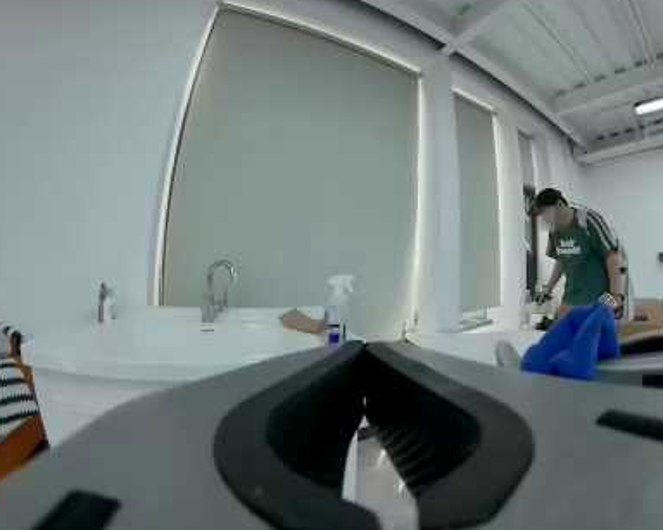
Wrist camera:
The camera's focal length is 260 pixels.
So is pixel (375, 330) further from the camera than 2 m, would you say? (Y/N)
N
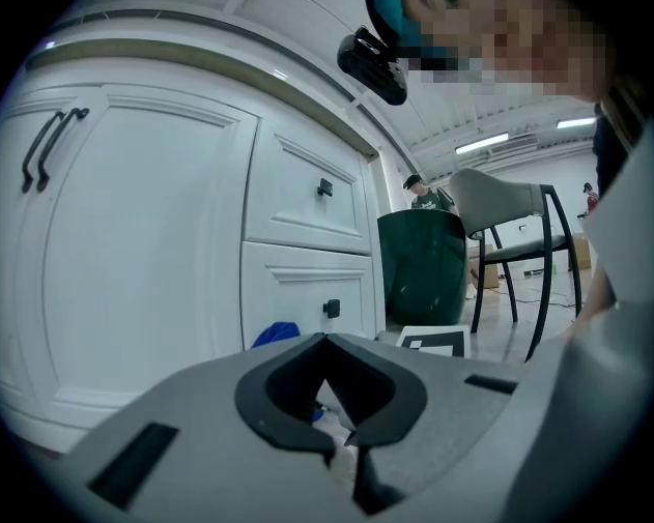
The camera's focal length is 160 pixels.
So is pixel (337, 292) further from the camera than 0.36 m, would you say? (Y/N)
N
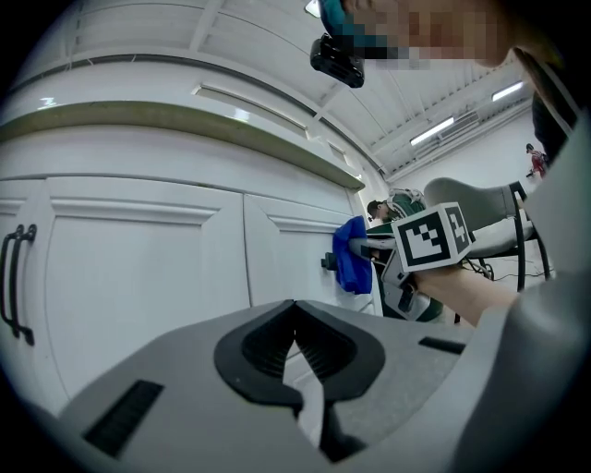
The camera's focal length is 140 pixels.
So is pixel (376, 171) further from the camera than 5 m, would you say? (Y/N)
N
